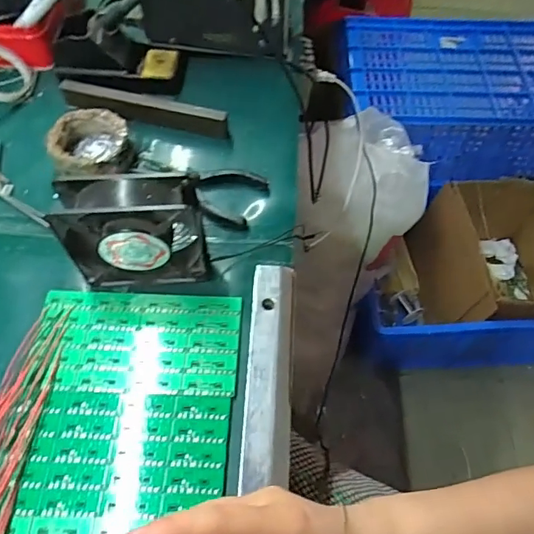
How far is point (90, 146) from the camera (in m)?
0.537
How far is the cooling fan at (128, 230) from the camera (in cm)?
45.5
